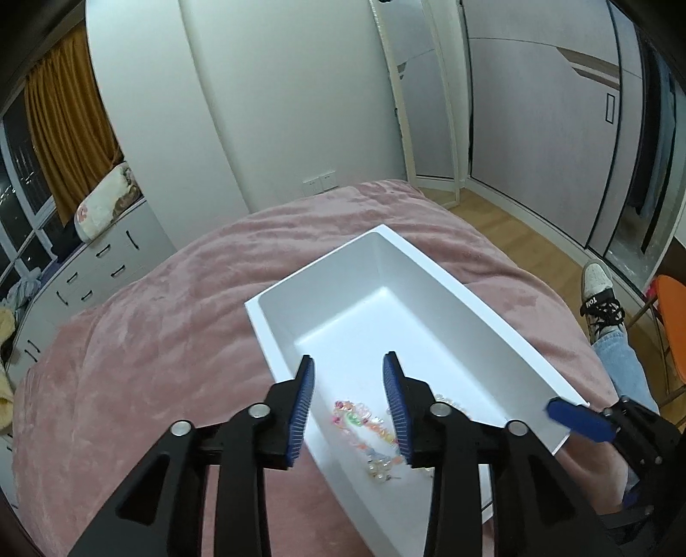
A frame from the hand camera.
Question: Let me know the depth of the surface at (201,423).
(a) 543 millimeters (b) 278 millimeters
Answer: (b) 278 millimeters

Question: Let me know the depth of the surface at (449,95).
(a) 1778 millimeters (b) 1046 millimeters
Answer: (b) 1046 millimeters

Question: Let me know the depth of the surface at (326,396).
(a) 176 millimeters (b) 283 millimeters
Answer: (b) 283 millimeters

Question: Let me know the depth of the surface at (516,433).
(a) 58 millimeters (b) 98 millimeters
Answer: (a) 58 millimeters

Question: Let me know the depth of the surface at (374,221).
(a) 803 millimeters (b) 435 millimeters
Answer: (b) 435 millimeters

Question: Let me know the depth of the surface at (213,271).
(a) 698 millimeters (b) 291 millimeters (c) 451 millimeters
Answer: (c) 451 millimeters

